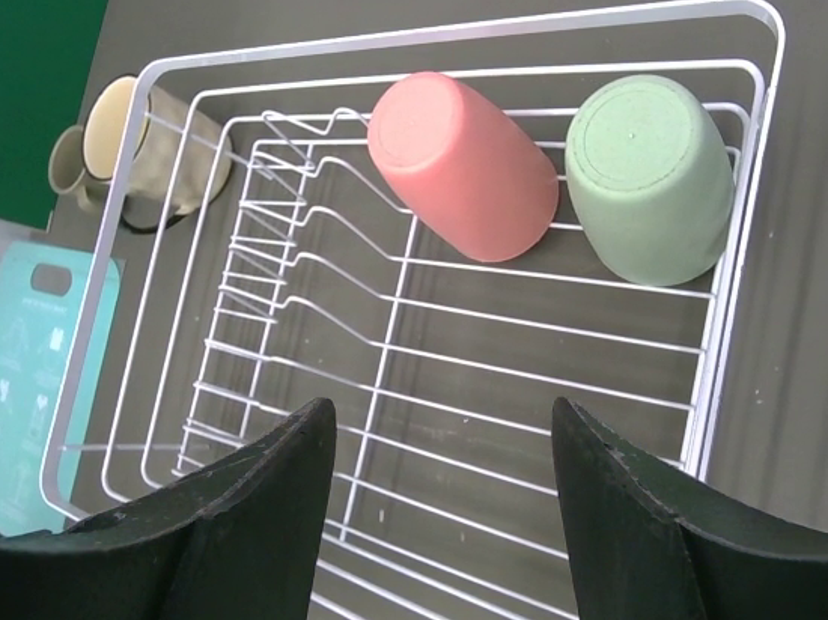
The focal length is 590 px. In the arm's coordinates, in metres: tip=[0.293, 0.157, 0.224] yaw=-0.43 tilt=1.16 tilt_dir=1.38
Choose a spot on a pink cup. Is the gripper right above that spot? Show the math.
Pink cup: at (461, 164)
Going straight down, the gripper lands at: (621, 441)
Offset right in the picture ~ -0.042 m
Offset up in the picture ~ 0.122 m
Picture right, in the arm's axes = (cos(yaw), sin(yaw)) = (cos(-0.43), sin(-0.43)) = (0.909, -0.417)
Picture up, in the arm's axes = (-sin(yaw), cos(yaw)) = (0.417, 0.909)
Move = offset right * picture right + offset up * picture up = -0.042 * (0.909, -0.417) + 0.122 * (0.417, 0.909) = (0.013, 0.128) m
Target = tip + move = (0.293, 0.157) + (0.013, 0.128) = (0.306, 0.285) m
Length of the move = sqrt(0.013**2 + 0.128**2) = 0.129 m
Lined up (within 0.02 m)? 0.129 >= 0.02, so no
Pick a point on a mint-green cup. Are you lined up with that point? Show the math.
Mint-green cup: at (649, 175)
Going straight down, the gripper lands at: (621, 441)
Offset right in the picture ~ 0.042 m
Offset up in the picture ~ 0.093 m
Picture right, in the arm's axes = (cos(yaw), sin(yaw)) = (cos(-0.43), sin(-0.43)) = (0.909, -0.417)
Picture up, in the arm's axes = (-sin(yaw), cos(yaw)) = (0.417, 0.909)
Move = offset right * picture right + offset up * picture up = 0.042 * (0.909, -0.417) + 0.093 * (0.417, 0.909) = (0.077, 0.067) m
Target = tip + move = (0.293, 0.157) + (0.077, 0.067) = (0.370, 0.224) m
Length of the move = sqrt(0.077**2 + 0.067**2) = 0.102 m
Lined up (within 0.02 m)? 0.102 >= 0.02, so no
